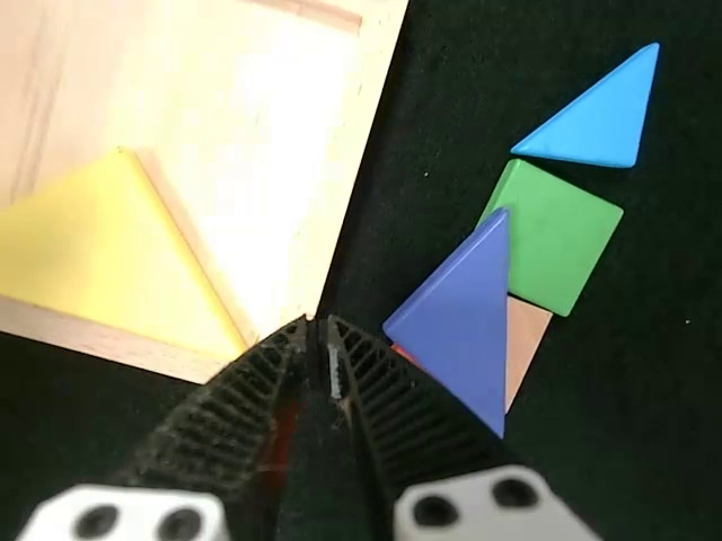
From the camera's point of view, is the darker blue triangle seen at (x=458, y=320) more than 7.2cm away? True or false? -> True
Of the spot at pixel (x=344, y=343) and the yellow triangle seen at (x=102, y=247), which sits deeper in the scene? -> yellow triangle seen at (x=102, y=247)
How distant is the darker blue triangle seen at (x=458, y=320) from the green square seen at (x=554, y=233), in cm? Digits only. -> 3.8
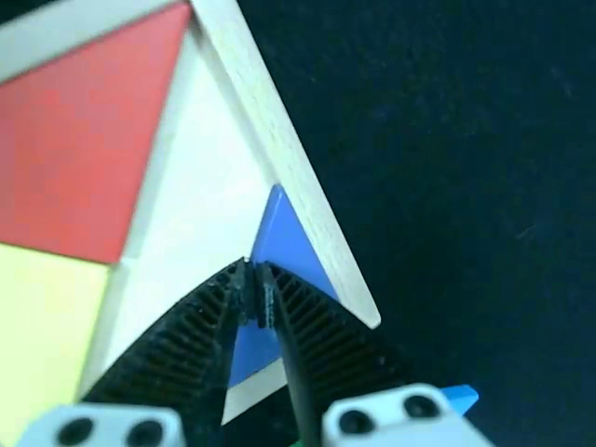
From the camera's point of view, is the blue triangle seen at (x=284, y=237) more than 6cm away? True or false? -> True
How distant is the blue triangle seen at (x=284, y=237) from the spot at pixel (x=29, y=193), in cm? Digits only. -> 6.9
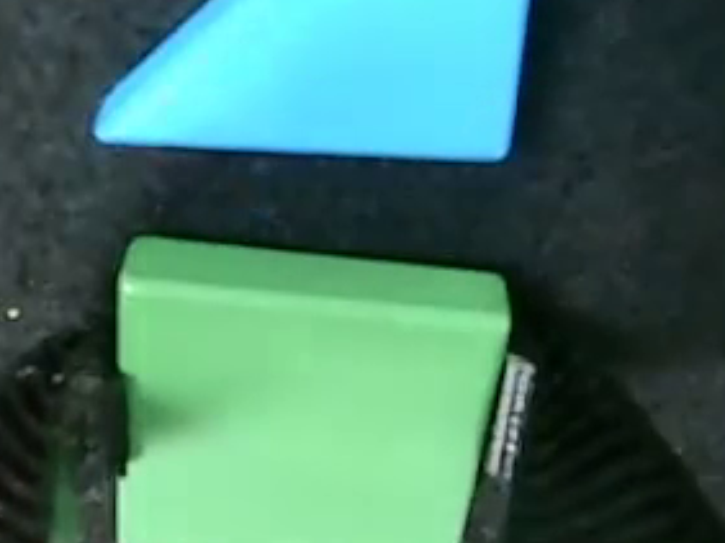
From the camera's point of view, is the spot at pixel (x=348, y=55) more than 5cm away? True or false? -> True
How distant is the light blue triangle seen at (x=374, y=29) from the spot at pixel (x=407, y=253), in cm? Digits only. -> 2.5
